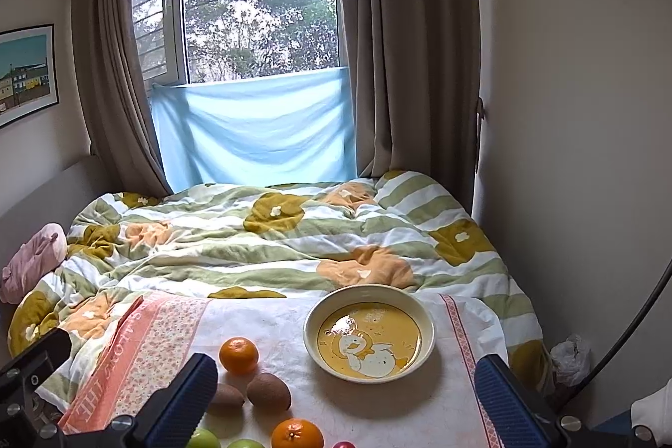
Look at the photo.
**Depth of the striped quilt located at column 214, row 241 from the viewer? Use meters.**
1.030 meters

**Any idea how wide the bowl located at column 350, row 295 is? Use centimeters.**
19.6 centimeters

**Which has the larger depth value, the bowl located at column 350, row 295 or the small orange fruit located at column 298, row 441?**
the bowl

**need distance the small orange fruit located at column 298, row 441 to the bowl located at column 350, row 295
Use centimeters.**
27.5 centimeters

